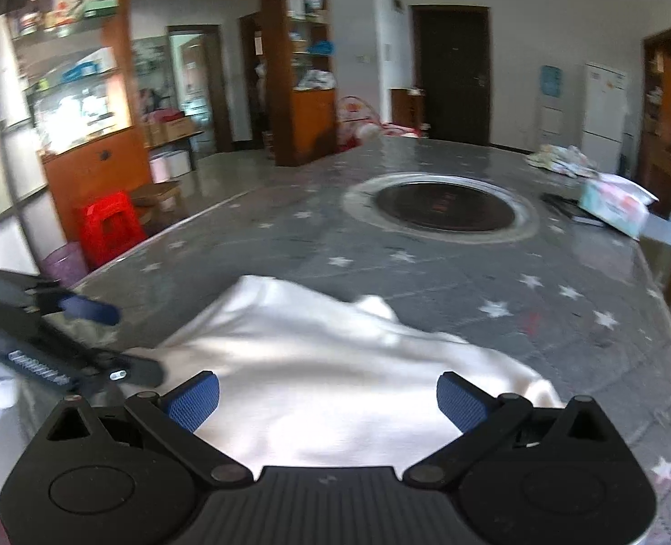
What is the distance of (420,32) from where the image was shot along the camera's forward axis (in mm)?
3539

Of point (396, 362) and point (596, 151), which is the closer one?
point (396, 362)

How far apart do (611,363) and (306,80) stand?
388.5 cm

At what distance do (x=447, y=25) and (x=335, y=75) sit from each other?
170.4 cm

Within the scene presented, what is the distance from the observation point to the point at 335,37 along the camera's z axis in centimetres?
322.8

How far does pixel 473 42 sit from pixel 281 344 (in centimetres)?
463.3

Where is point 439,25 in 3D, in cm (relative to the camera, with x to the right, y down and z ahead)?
(136.1, -323.8, 336.1)

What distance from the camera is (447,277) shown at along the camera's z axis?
32.2cm

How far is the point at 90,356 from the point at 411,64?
474.6 cm

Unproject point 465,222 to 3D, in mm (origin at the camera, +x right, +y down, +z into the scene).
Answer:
(181, -71, 441)

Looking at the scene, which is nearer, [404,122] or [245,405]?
[245,405]

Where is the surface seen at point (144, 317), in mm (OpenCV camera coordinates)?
(-186, 42, 289)

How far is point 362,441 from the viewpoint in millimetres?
162

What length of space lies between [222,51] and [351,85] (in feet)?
6.908

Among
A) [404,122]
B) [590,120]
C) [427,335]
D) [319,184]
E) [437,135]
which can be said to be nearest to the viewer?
[427,335]

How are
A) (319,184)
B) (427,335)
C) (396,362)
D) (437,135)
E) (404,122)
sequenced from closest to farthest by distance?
1. (396,362)
2. (427,335)
3. (319,184)
4. (404,122)
5. (437,135)

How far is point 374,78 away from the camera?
3317 mm

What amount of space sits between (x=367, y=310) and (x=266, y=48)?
11.744ft

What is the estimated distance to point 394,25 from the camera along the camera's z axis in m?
3.247

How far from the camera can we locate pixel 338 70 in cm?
343.0

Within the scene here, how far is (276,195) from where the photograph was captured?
57.0 centimetres

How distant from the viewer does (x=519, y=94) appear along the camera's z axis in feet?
10.738

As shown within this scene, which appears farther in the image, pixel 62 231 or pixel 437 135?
pixel 437 135
